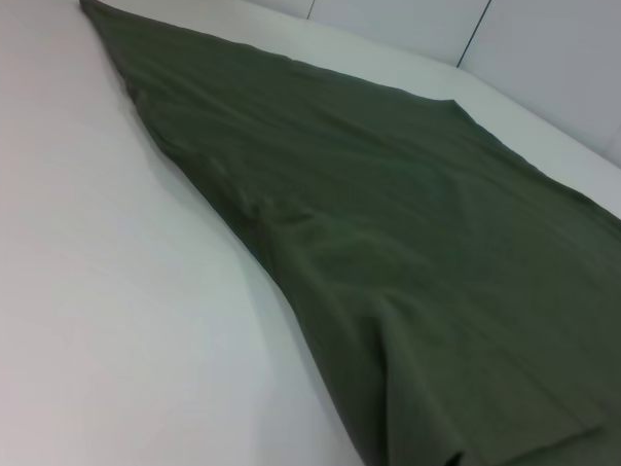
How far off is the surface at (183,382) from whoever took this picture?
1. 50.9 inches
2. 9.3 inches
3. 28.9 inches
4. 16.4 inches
2.
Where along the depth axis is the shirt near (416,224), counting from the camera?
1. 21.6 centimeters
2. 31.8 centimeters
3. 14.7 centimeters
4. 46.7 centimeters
4.
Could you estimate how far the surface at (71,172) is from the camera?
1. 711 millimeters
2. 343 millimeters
2.
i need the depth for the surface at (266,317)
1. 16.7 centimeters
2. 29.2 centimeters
2.
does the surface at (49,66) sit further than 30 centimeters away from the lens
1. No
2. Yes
2.
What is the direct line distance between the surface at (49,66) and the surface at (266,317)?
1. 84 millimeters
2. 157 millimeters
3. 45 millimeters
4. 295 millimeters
4.
